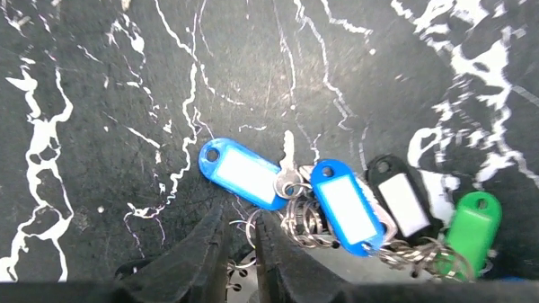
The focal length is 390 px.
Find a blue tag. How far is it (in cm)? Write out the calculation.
Pixel: (233, 166)
Edge pixels: (201, 149), (274, 189)
Span in the image = √((274 − 201)² + (189 − 149)²) = 83 px
True span ≈ 4.0 cm
Depth = focal length × true span / span in the image = 390 × 4.0 / 83 = 18.8 cm
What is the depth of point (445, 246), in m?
0.19
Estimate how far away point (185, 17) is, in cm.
18.5
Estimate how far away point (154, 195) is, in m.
0.19
